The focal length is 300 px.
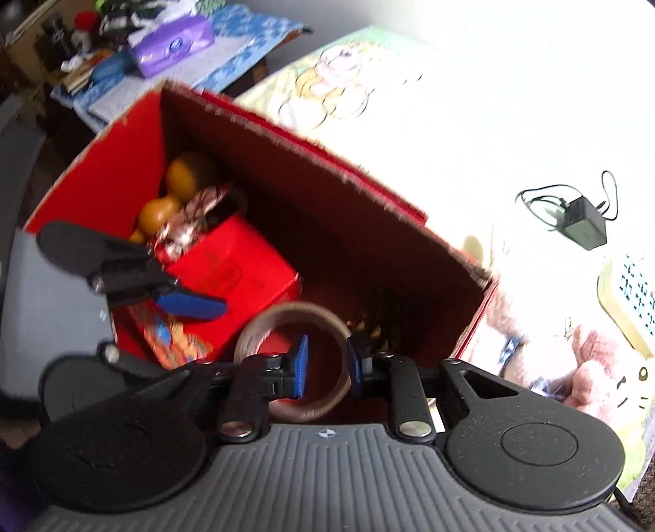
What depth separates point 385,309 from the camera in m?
0.231

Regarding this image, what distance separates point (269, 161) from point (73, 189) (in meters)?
0.170

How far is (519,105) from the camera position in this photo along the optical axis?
15.33 inches

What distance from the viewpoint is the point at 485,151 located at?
1.131 feet

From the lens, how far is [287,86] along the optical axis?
1.217 feet

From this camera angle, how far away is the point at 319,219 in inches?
8.73

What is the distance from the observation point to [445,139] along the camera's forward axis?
1.139ft

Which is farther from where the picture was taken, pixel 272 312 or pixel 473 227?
pixel 473 227

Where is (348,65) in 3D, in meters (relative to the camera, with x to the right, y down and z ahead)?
(0.029, -0.308, 0.393)

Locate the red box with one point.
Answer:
(62, 197)

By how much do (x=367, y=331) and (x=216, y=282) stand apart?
0.121 meters

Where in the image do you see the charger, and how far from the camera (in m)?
(583,223), 0.269 m

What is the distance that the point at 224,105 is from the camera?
0.187 m

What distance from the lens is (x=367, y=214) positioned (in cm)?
17.7

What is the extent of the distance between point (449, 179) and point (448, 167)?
0.057 feet

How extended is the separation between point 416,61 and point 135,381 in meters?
0.544

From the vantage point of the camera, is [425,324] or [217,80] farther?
[217,80]

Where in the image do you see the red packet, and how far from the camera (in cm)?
(233, 262), 23.3 cm

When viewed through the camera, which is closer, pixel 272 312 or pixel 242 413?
pixel 242 413

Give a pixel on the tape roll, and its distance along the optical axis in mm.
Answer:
[335, 327], 206 mm

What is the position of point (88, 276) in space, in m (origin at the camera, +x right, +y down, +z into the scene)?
(-0.117, 0.005, 0.115)
